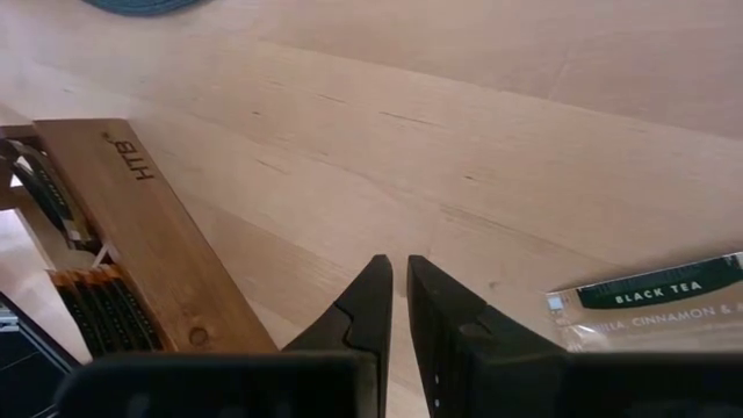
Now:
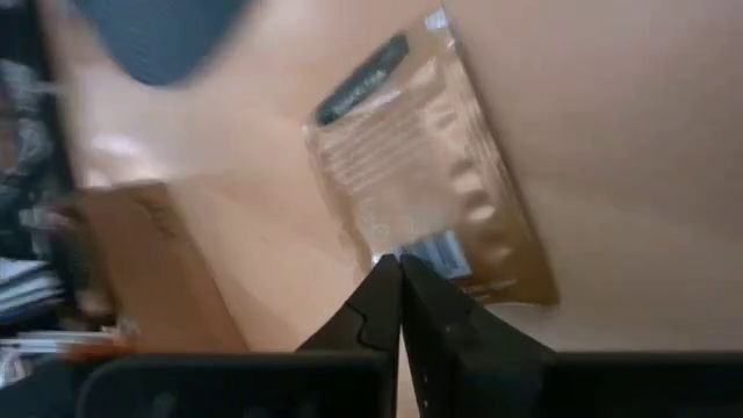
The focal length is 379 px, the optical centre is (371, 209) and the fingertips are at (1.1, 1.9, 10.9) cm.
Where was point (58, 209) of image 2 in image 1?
[19, 138]
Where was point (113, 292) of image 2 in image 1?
[91, 221]
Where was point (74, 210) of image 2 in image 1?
[37, 141]
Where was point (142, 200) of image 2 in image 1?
[104, 134]
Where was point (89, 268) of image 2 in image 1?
[67, 200]
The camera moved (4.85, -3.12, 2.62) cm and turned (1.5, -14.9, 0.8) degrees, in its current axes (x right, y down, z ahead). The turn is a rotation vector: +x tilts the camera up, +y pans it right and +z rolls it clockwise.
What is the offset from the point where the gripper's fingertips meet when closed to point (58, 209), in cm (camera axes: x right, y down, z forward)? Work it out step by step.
In image 1: (19, 138)
Lens distortion: small
Without the rotation = (19, 138) rotated by (-1.5, 14.9, -0.8) degrees = (170, 163)
Shift in x = 170 - 58 = 112 px
Pixels from centre = 170 - 371 = -201 px
Depth = (focal length * move right - pixels from centre * move ahead) / shift = (379 * 4.85 - (-201) * 2.62) / 112 = (1838.15 - (-526.62)) / 112 = 2364.77 / 112 = 21.1 cm
Right of the camera ≈ -17.7 cm
Down from the camera ≈ 0.0 cm
Offset = (right, down, depth) - fingertips = (-17.7, 0.0, 21.1) - (1.1, 1.9, 10.9) = (-18.8, -1.9, 10.2) cm
Between the fingers? no
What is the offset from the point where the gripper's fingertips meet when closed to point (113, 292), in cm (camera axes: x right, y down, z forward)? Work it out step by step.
In image 1: (91, 221)
Lens distortion: small
Without the rotation = (91, 221) rotated by (-1.5, 14.9, -0.8) degrees = (221, 231)
Shift in x = 221 - 113 = 108 px
Pixels from centre = 221 - 371 = -150 px
Depth = (focal length * move right - pixels from centre * move ahead) / shift = (379 * 4.85 - (-150) * 2.62) / 108 = (1838.15 - (-393)) / 108 = 2231.15 / 108 = 20.7 cm
Right of the camera ≈ -14.3 cm
Down from the camera ≈ 4.6 cm
Offset = (right, down, depth) - fingertips = (-14.3, 4.6, 20.7) - (1.1, 1.9, 10.9) = (-15.4, 2.7, 9.8) cm
Between the fingers? no
